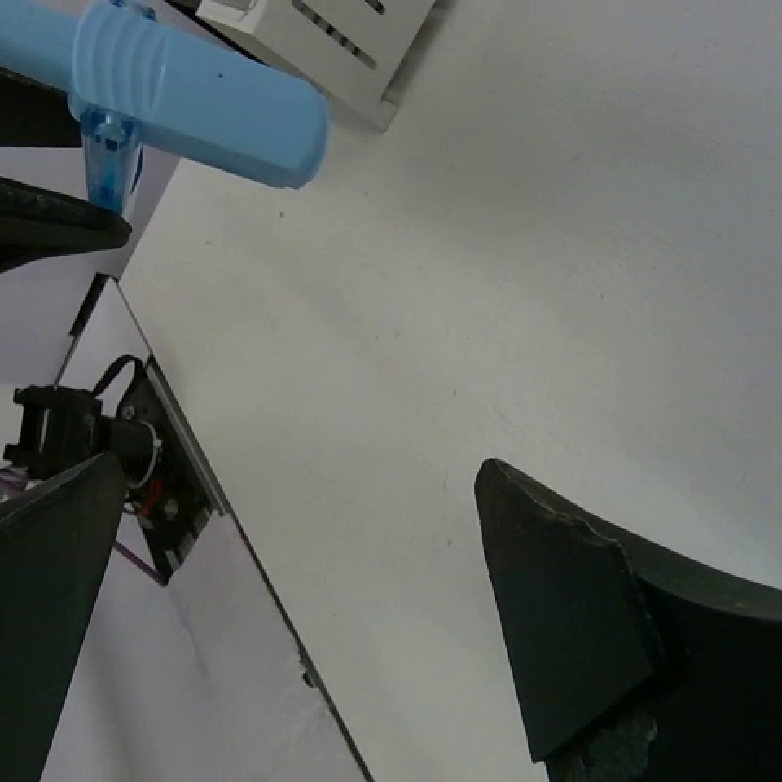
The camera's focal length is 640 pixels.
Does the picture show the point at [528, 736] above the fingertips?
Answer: Nope.
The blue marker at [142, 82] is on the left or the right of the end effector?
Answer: Left, as far as I can tell.
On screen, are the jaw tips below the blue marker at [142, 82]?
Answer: Yep.
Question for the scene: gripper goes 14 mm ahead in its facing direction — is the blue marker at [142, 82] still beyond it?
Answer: yep
